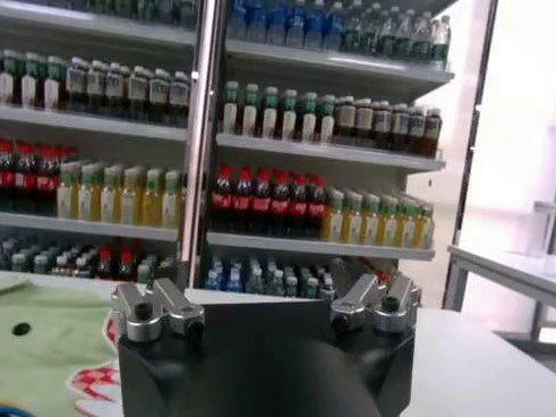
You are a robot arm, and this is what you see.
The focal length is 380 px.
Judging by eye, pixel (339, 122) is 1.4 m from the camera.
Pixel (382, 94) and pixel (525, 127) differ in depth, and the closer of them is pixel (382, 94).
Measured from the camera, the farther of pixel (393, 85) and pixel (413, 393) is pixel (393, 85).
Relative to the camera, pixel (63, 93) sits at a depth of 1.3 m.
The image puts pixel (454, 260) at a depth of 1.3 m.
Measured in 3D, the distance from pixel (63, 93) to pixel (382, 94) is 1.3 m.
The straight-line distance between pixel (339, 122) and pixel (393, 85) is 0.3 m.
